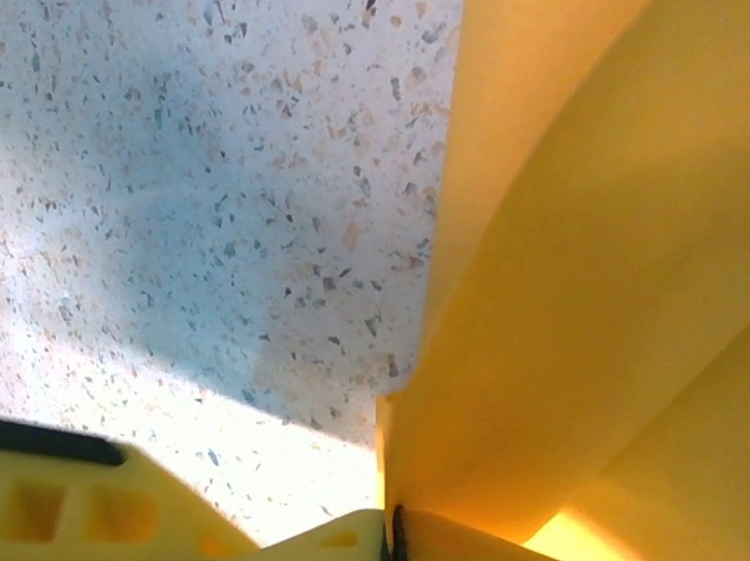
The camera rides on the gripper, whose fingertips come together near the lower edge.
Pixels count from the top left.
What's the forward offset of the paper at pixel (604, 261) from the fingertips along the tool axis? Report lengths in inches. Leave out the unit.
0.4
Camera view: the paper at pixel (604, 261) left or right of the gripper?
right
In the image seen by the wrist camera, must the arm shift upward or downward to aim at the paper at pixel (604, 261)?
up
